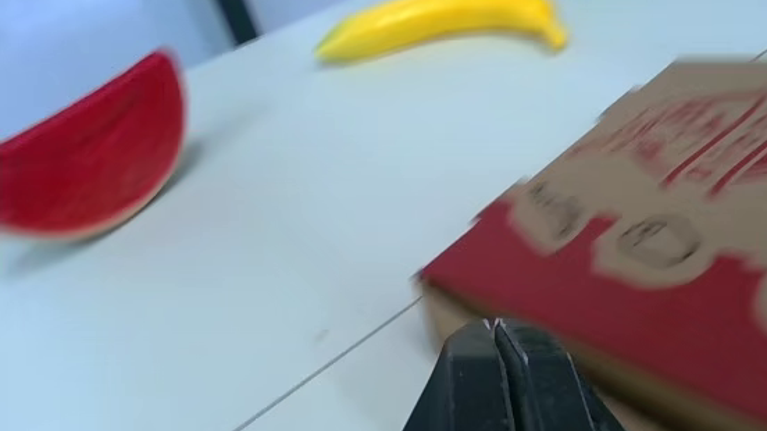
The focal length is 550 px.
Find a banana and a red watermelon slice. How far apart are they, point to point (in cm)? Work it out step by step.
Banana: pixel (442, 10), depth ≈ 43.8 cm
Red watermelon slice: pixel (85, 170), depth ≈ 30.6 cm
Difference in the image plane ≈ 25.3 cm
Depth difference = 43.8 - 30.6 = 13.2 cm
Total distance = √(difference in the image plane² + depth difference²) = √(25.3² + 13.2²) = 28.5 cm
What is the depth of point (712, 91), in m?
0.237
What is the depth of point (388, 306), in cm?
24.0
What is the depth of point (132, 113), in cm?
32.0
